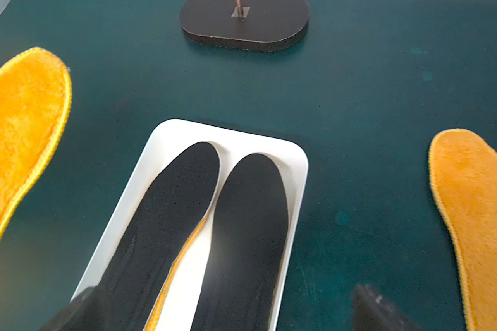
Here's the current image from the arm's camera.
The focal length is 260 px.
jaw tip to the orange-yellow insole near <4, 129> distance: 0.234 metres
